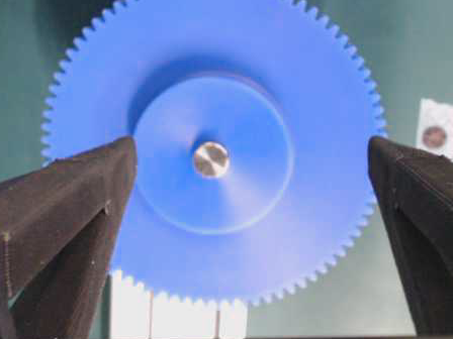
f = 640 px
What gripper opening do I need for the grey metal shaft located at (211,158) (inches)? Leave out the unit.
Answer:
0.4
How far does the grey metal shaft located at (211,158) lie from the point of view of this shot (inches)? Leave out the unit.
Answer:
7.5
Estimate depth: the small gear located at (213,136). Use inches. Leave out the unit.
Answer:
7.5
